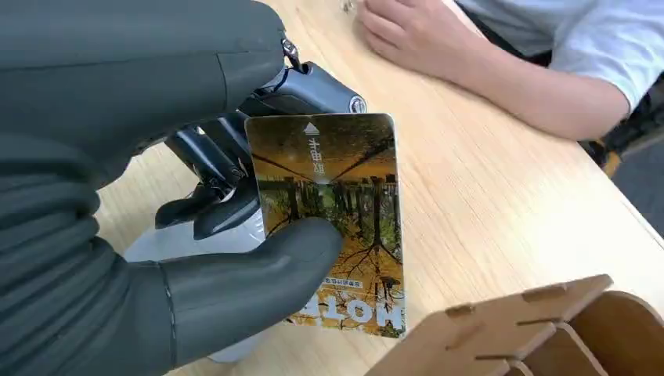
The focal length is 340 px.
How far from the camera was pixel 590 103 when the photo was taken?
0.341 meters

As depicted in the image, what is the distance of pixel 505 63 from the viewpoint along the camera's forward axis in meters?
0.340

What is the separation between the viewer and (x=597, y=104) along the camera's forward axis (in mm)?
342
